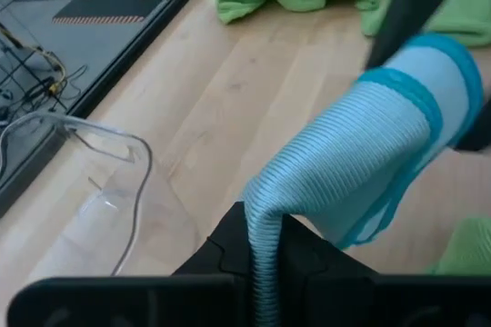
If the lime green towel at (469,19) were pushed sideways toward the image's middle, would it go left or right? left
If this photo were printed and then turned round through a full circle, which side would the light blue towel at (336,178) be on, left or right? right
